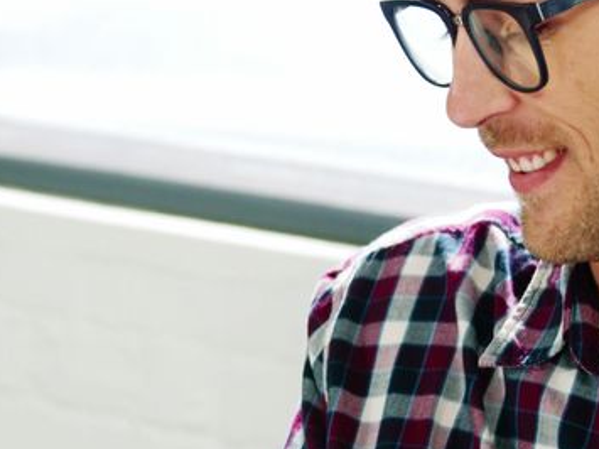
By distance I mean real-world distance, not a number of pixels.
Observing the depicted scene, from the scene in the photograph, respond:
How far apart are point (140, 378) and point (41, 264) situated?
0.65 ft

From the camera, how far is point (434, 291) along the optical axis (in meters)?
1.32

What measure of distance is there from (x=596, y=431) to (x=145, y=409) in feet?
3.04

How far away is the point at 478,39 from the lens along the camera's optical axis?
1.23 meters

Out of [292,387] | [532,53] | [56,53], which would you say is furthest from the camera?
[56,53]

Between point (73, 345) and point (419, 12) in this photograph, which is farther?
point (73, 345)

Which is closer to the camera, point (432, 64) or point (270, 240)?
point (432, 64)

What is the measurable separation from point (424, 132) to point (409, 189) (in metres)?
0.08

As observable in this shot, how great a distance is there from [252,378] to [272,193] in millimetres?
241

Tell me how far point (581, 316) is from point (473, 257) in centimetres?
12

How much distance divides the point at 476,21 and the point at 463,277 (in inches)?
8.1

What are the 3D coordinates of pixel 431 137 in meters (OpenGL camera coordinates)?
(0.15, 0.10, -2.01)

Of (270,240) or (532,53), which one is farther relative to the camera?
(270,240)

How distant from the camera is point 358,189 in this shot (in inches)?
79.9

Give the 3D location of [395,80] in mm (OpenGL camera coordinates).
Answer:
(114, 171, -2037)

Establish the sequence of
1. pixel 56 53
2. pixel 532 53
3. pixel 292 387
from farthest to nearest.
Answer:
pixel 56 53 → pixel 292 387 → pixel 532 53

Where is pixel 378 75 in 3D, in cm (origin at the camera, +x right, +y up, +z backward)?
(9, 18, -205)

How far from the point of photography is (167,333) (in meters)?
2.02

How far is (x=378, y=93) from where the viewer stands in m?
2.05

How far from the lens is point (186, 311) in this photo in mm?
2000

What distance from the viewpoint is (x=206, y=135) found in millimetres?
2172

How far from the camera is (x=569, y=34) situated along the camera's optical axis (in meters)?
1.23

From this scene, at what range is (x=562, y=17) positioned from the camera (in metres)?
1.22
